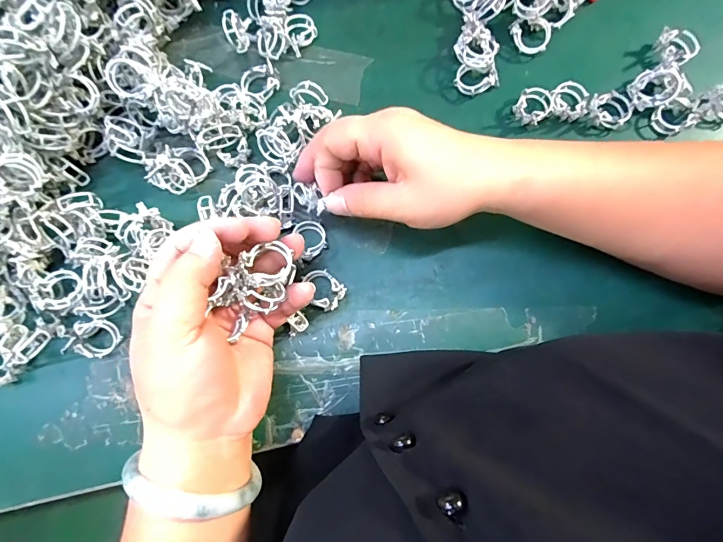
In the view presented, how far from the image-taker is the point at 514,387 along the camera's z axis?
0.190 metres

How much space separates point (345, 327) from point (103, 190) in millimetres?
214

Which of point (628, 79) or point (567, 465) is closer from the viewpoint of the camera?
point (567, 465)

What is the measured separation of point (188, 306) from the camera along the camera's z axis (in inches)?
7.03

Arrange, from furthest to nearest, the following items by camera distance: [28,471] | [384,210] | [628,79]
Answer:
[628,79], [28,471], [384,210]

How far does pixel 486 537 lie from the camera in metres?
0.134

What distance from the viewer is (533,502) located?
5.42 inches

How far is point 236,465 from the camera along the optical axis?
0.683ft

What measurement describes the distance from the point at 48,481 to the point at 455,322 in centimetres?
29.1

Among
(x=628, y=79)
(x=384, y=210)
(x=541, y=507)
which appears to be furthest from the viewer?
(x=628, y=79)

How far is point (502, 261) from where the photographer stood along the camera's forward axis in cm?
28.4

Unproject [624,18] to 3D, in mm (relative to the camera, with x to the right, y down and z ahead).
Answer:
(212, -203, 321)

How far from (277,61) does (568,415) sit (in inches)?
12.32

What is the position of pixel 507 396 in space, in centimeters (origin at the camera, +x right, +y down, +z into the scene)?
(6.8, 5.9, 18.7)

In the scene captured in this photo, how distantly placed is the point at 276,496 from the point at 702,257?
30.8 centimetres

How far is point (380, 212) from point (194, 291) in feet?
0.364

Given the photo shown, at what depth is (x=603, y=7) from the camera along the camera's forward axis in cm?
32.2

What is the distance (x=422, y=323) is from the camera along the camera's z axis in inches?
11.01

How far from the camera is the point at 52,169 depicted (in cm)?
28.2

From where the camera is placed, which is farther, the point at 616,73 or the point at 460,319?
the point at 616,73

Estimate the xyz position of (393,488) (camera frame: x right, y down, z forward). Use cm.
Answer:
(1.3, 8.9, 16.3)

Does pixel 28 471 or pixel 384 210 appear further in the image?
pixel 28 471

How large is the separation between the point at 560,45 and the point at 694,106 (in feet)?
0.353
